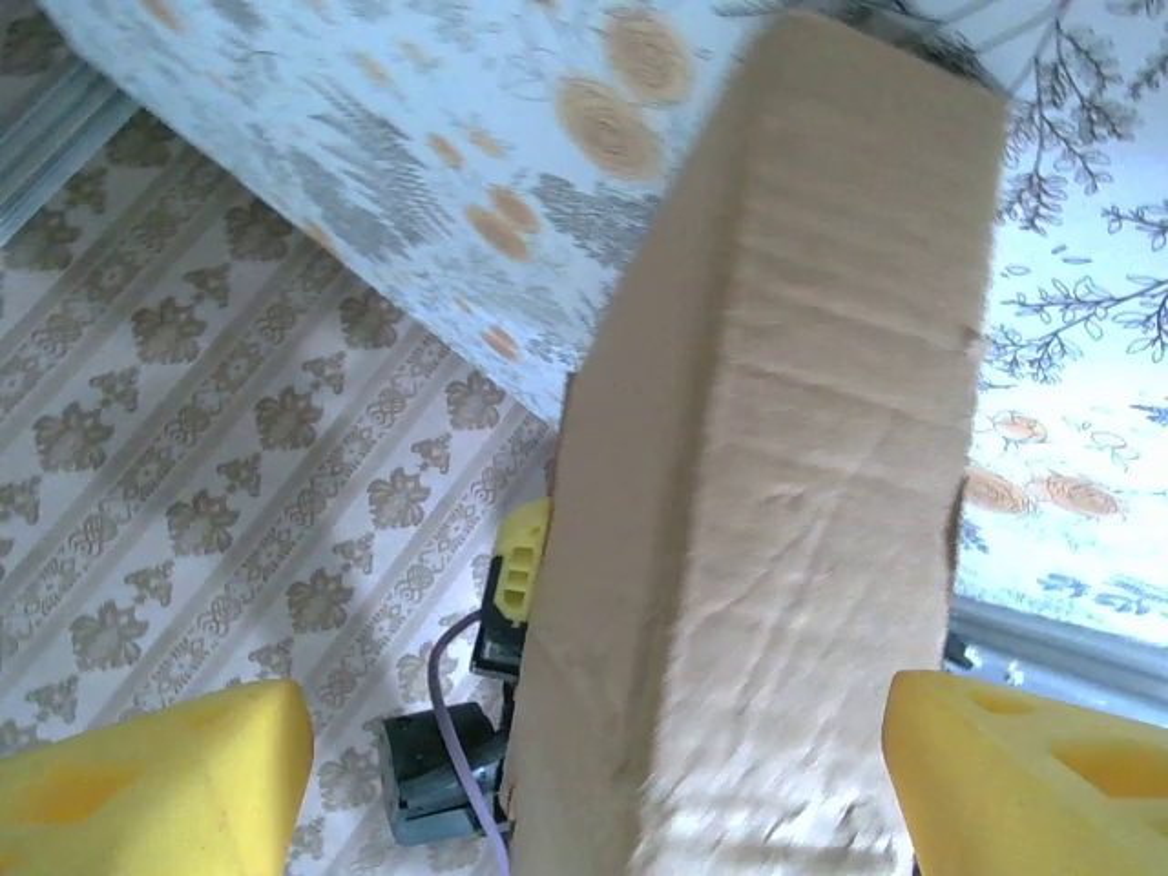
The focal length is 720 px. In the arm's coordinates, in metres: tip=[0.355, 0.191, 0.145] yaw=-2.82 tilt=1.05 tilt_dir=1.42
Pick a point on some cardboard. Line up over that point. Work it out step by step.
Cardboard: pixel (763, 448)
Where the gripper would land: (1080, 34)
Offset right in the picture ≈ -0.002 m
Offset up in the picture ≈ -0.012 m
Picture right, in the arm's axes = (cos(yaw), sin(yaw)) = (cos(-2.82), sin(-2.82)) = (-0.949, -0.316)
Picture up, in the arm's axes = (-sin(yaw), cos(yaw)) = (0.316, -0.949)
Move = offset right × picture right + offset up × picture up = -0.002 × (-0.949, -0.316) + (-0.012) × (0.316, -0.949) = (-0.002, 0.012) m
New position = tip + move = (0.355, 0.191) + (-0.002, 0.012) = (0.353, 0.203) m
Distance to move = √((-0.002)² + 0.012²) = 0.012 m
Already lined up (within 0.02 m)? 0.012 < 0.02, so yes
